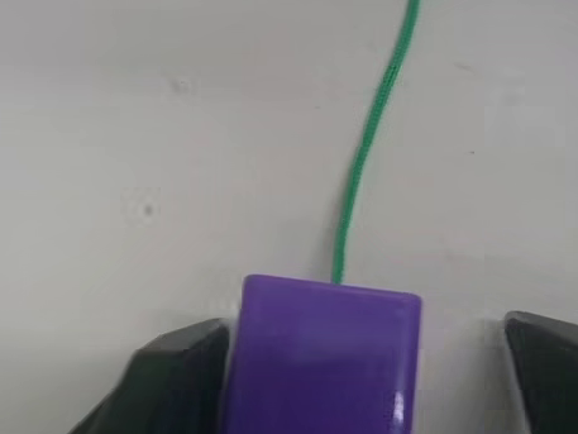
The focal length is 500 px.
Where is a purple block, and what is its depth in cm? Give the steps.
Location: (323, 378)
Endpoints: (229, 367), (415, 390)
Apparent size = √((415 − 229)² + (390 − 367)²) = 187 px
Real size ≈ 3.1 cm
Distance = focal length × real size / apparent size = 500 × 3.1 / 187 = 8.3 cm
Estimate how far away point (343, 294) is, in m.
0.085
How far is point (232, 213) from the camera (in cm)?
11.1
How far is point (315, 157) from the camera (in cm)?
11.3
